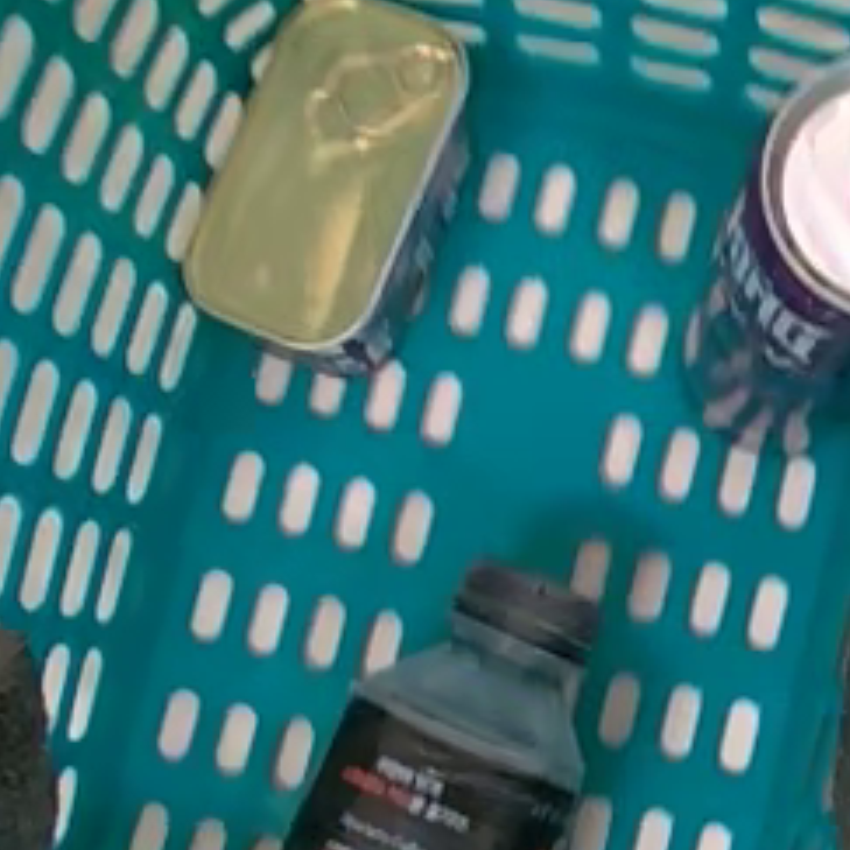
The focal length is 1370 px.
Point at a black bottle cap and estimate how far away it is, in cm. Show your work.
Position in the image: (508, 599)
Edges: (462, 580), (591, 633)
Apparent size = √((591 − 462)² + (633 − 580)²) = 139 px
Actual size ≈ 3.7 cm
Distance = focal length × actual size / apparent size = 1370 × 3.7 / 139 = 36.5 cm
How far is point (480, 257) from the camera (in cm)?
42.0
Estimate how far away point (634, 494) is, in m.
0.41
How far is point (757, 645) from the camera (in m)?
0.41
